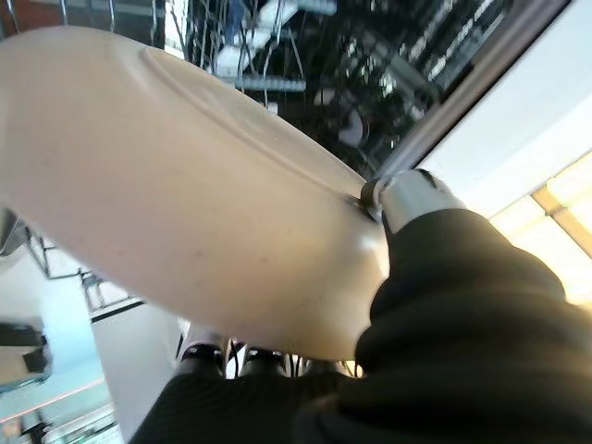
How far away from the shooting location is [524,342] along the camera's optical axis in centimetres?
4.1

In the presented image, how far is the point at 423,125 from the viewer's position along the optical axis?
0.729ft

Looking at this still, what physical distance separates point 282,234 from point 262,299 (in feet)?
0.066

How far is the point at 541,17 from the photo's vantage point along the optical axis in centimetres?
15.6

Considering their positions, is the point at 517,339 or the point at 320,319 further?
the point at 320,319

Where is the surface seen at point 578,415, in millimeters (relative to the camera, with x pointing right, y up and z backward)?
(36, -24, -35)

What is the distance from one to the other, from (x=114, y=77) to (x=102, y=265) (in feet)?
0.172

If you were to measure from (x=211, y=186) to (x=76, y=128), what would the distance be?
38mm

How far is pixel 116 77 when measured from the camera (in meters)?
0.078

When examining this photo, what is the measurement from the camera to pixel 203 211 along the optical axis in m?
0.077

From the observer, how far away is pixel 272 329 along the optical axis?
0.281ft

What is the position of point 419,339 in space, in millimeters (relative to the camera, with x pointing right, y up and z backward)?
(22, -19, -47)

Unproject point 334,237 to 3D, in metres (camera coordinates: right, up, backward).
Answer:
(0.014, -0.004, -0.090)

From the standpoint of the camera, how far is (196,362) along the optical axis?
88 mm

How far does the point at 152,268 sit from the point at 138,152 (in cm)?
3.1

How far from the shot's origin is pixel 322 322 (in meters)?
0.088

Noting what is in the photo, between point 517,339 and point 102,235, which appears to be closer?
point 517,339

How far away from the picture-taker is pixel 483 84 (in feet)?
0.607

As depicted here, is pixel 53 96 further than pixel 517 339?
Yes
